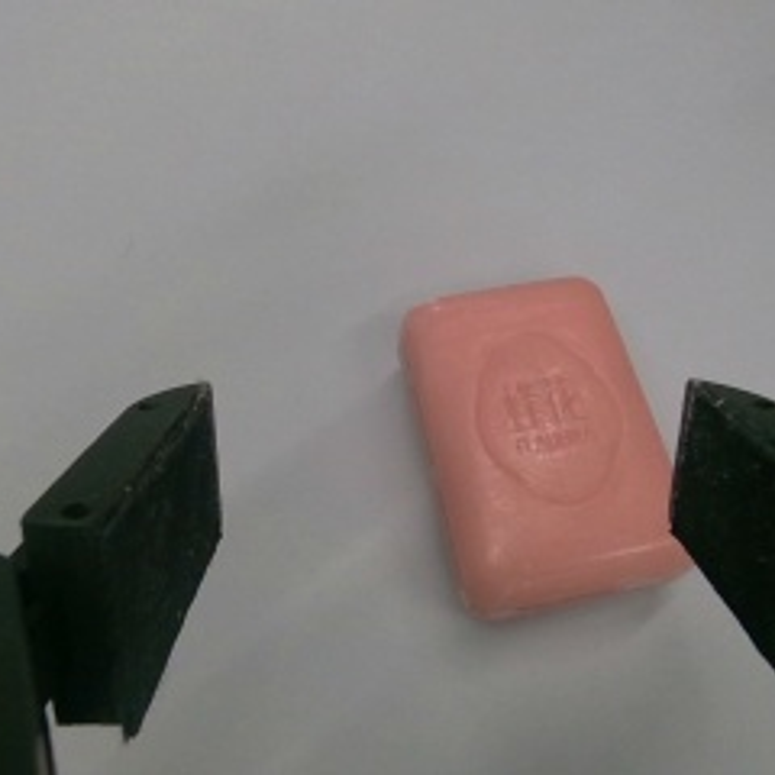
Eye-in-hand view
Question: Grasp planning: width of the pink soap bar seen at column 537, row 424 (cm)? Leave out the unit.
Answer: 5.2

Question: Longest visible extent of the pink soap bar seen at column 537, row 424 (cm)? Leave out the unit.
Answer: 7.6

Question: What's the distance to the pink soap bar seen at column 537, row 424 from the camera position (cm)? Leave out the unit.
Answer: 16.2

